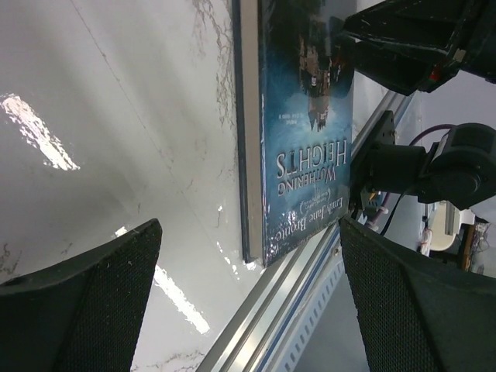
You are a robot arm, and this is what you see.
How far do I need to slide sideways to line up with the dark blue book?
right 1.2 inches

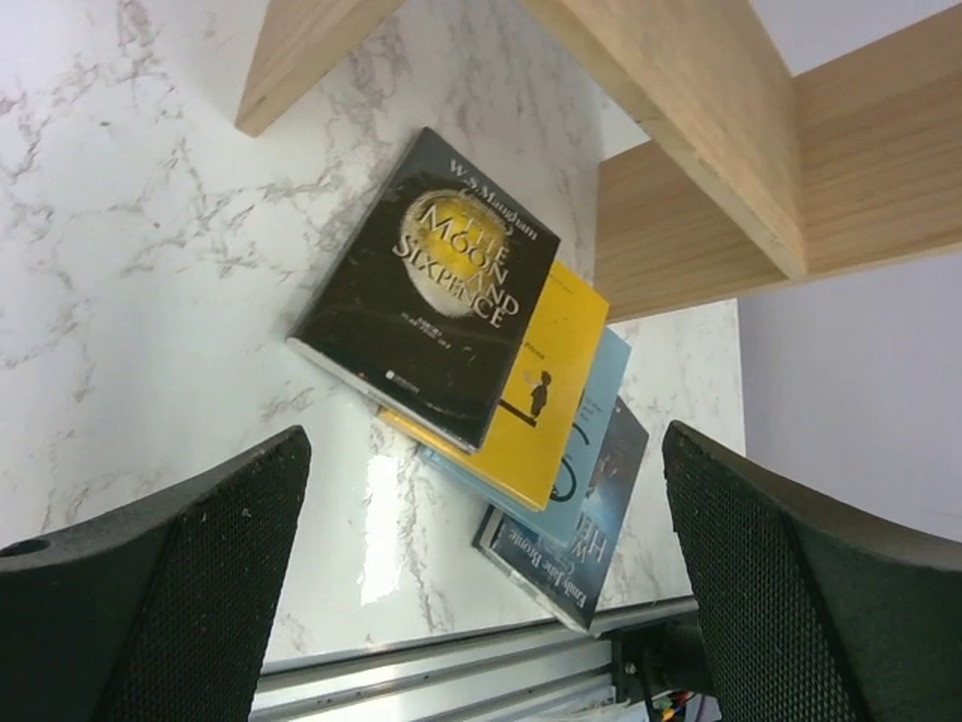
How far do I need to slide sideways to line up with the dark blue book seen at (562, 578)?
right 2.6 inches

